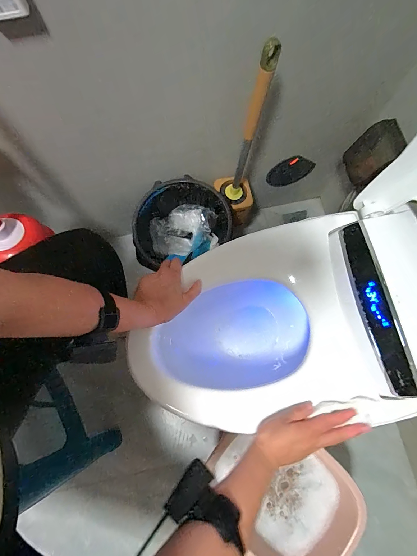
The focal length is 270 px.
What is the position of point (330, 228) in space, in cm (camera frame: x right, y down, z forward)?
(23.0, -9.3, 51.2)

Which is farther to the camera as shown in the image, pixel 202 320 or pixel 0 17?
pixel 202 320

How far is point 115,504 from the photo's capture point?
0.81m

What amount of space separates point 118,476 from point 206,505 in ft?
2.10

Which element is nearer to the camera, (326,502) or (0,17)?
(0,17)

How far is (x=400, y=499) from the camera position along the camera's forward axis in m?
0.81

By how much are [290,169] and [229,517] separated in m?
0.81

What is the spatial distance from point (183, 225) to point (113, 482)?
0.81 metres

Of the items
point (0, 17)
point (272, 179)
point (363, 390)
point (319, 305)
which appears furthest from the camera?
point (272, 179)

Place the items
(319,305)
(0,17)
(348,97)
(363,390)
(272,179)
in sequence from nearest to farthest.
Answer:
(0,17)
(363,390)
(319,305)
(348,97)
(272,179)

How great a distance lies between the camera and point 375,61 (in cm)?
54.4

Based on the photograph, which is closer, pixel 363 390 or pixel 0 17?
pixel 0 17

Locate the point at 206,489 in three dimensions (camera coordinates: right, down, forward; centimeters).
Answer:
(-0.3, 27.7, 35.6)

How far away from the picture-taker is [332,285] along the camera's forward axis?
1.708ft

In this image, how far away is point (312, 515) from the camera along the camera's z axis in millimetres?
658

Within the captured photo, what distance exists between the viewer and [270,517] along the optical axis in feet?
2.18

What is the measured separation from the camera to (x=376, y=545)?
786 millimetres

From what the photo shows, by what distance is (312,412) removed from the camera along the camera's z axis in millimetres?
456

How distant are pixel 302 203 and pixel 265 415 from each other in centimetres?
79.1

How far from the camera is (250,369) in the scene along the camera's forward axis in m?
0.68

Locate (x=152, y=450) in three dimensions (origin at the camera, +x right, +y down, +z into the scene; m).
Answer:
(-0.175, 0.536, 0.845)

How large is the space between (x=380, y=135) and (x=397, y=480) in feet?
3.24

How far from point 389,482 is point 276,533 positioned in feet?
1.41
